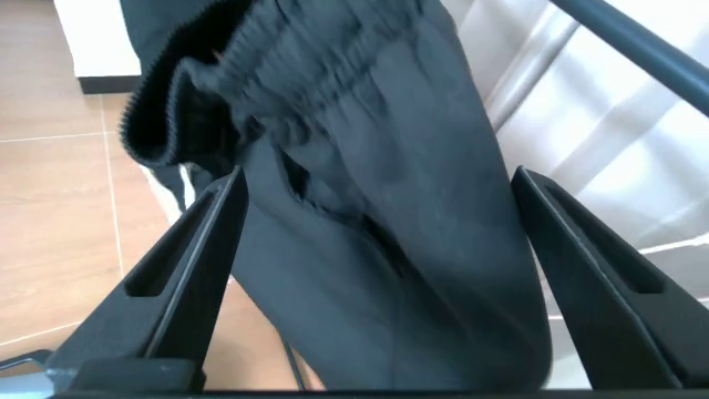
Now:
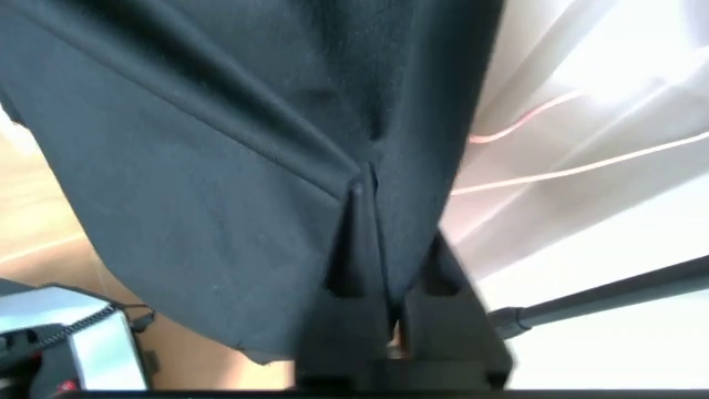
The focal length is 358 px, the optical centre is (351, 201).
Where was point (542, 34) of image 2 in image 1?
[555, 171]
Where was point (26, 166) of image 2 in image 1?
[83, 242]
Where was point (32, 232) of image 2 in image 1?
[78, 305]
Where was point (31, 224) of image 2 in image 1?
[78, 297]
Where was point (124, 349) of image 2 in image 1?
out of view
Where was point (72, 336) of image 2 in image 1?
out of view
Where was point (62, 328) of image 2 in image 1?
out of view
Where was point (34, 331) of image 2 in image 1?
out of view
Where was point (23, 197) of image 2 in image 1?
[76, 271]
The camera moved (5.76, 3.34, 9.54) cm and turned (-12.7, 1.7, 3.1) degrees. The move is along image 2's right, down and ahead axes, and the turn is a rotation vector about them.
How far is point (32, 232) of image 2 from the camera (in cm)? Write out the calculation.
Same point in image 1: (78, 305)
Lens distortion: small
Corrected for the turn = (78, 305) rotated by (12.7, -1.7, -3.1) degrees = (77, 239)
Shift in x = 77 - 32 = 45 px
Pixels from centre = 77 - 351 = -274 px
Depth = (focal length × move right - pixels from centre × move ahead) / shift = (358 × 5.76 - (-274) × 9.54) / 45 = (2062.08 - (-2613.96)) / 45 = 4676.04 / 45 = 103.9 cm
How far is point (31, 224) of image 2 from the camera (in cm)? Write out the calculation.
Same point in image 1: (78, 297)
Lens distortion: small
Corrected for the turn = (78, 297) rotated by (12.7, -1.7, -3.1) degrees = (75, 231)
Shift in x = 75 - 31 = 44 px
Pixels from centre = 75 - 351 = -276 px
Depth = (focal length × move right - pixels from centre × move ahead) / shift = (358 × 5.76 - (-276) × 9.54) / 44 = (2062.08 - (-2633.04)) / 44 = 4695.12 / 44 = 106.7 cm
